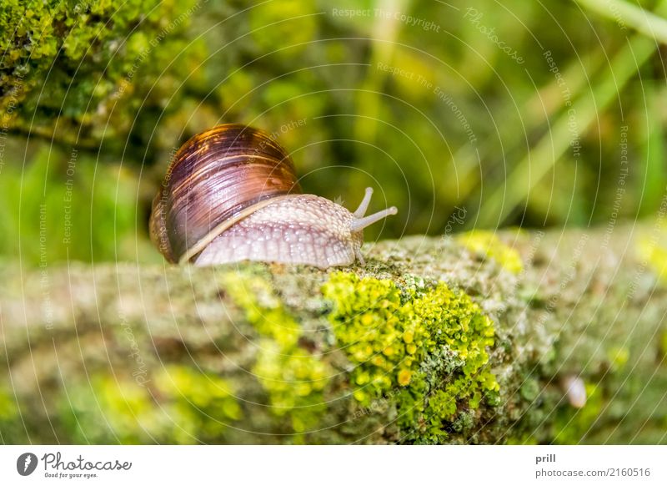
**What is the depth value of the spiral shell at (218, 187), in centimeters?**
18.6

